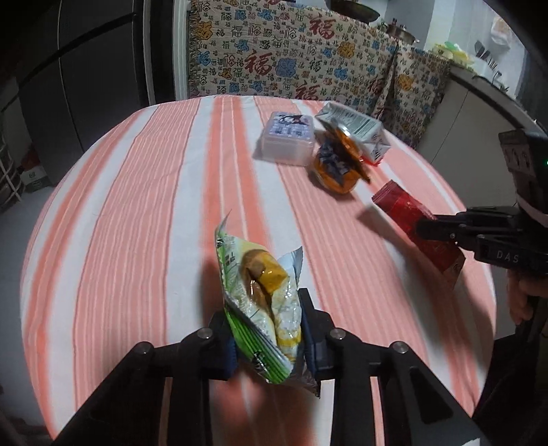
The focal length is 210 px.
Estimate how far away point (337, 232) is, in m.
0.172
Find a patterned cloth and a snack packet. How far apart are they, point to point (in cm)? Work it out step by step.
Patterned cloth: at (265, 64), depth ≈ 65.2 cm
Snack packet: at (259, 285), depth ≈ 9.0 cm
Gap across the image ≈ 74.2 cm
Depth gap = 65.2 - 9.0 = 56.2 cm
Total distance = √(gap across the image² + depth gap²) = √(74.2² + 56.2²) = 93.1 cm
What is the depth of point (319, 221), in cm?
17.6
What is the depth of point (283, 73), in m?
0.698
